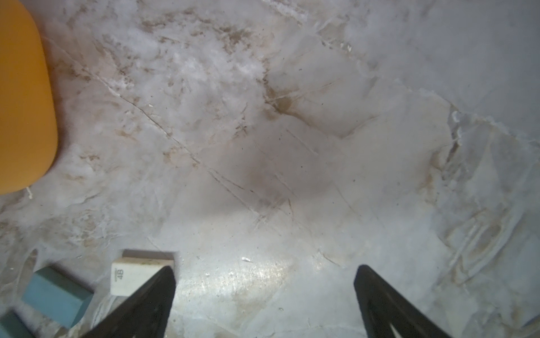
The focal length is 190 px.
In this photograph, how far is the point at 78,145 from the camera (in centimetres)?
15.1

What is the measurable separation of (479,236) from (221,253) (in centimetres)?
20.0

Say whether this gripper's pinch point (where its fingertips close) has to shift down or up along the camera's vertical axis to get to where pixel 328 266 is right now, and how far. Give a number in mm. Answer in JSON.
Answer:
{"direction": "down", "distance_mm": 21}

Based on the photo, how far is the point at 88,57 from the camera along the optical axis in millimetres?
148

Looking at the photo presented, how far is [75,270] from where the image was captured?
15.4 cm

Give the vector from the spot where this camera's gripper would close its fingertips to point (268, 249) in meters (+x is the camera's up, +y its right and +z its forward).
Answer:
(-0.009, 0.001, 0.054)

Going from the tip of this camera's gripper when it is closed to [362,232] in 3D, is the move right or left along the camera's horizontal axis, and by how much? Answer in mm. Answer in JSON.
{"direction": "right", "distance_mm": 74}

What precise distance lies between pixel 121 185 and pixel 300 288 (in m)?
0.162

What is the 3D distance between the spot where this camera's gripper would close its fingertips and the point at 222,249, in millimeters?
66

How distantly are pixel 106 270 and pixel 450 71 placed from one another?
0.306m

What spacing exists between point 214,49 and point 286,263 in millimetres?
165

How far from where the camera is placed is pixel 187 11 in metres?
0.146

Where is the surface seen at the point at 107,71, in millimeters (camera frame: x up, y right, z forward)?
(70, -125, 149)

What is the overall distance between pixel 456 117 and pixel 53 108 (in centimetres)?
30.7

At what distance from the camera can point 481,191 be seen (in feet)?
0.474

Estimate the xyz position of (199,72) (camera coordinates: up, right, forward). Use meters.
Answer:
(0.069, -0.052, 0.147)

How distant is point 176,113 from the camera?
148 mm

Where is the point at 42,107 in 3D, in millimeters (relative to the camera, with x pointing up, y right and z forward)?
(41, -161, 136)

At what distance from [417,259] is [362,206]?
0.057m

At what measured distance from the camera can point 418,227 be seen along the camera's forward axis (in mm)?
146

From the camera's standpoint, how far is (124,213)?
152mm

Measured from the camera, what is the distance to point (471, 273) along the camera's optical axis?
14.7 cm
